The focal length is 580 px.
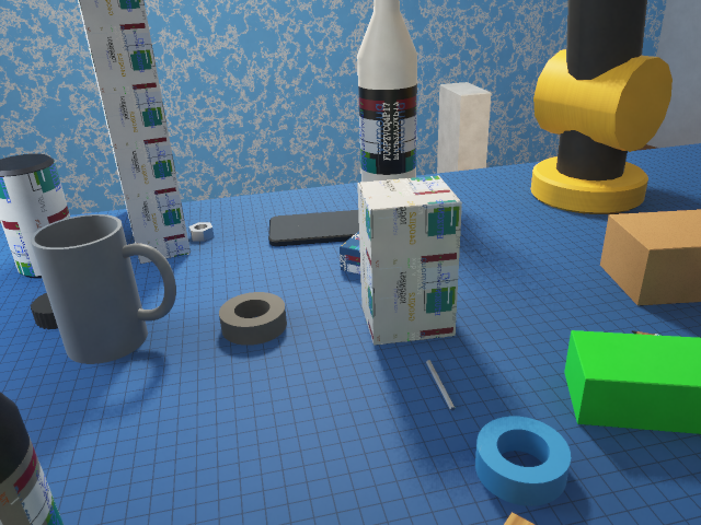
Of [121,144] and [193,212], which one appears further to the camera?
[193,212]

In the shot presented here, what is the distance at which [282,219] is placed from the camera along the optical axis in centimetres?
73.4

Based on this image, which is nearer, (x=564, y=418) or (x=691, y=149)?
(x=564, y=418)

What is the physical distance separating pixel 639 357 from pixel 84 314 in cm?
42.0

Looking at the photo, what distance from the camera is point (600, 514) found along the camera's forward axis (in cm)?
34.1

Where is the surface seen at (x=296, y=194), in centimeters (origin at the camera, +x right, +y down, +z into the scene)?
(-7.8, -9.8, 83.5)

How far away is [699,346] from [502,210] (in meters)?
0.364

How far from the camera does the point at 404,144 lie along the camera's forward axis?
2.491ft

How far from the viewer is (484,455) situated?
36.0 centimetres

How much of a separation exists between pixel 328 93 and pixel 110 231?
249.1cm

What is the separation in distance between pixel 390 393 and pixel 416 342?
70mm

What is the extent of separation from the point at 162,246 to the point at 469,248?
345 millimetres

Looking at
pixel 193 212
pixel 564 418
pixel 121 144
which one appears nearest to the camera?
pixel 564 418

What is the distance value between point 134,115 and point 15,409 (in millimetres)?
394

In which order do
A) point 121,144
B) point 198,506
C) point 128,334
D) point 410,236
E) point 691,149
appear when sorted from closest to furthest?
point 198,506 < point 410,236 < point 128,334 < point 121,144 < point 691,149

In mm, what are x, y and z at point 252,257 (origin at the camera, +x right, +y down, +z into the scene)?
(-111, -6, 660)

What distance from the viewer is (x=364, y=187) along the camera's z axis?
0.486 metres

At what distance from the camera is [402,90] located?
0.726 m

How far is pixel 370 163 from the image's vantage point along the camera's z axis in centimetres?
77.5

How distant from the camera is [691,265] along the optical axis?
521 mm

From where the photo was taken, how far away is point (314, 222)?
72.0cm

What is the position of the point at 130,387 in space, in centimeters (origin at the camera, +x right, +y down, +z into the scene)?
(-17.4, 9.9, 46.3)

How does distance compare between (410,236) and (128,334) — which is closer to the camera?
(410,236)
